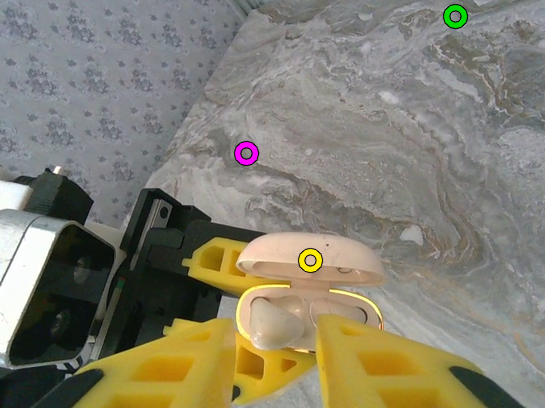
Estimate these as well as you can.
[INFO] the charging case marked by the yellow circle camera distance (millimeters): 113
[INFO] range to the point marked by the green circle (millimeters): 396
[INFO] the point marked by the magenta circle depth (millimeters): 515
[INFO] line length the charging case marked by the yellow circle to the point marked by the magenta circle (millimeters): 416
